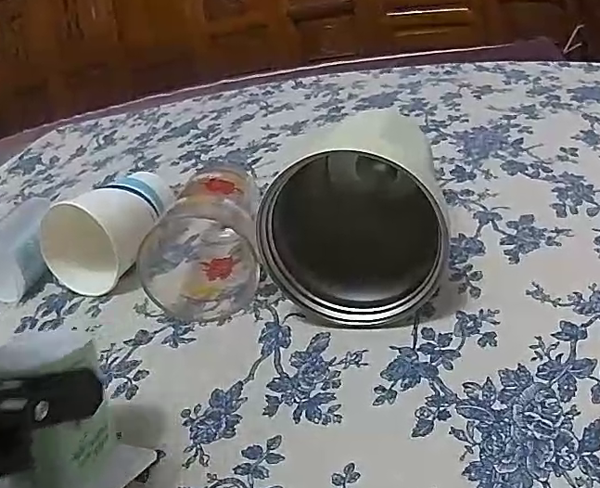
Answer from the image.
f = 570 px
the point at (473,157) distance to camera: 44.1 centimetres.
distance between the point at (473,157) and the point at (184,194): 23.4 centimetres.
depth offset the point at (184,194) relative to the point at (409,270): 5.0 centimetres.
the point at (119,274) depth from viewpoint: 35.6 centimetres.
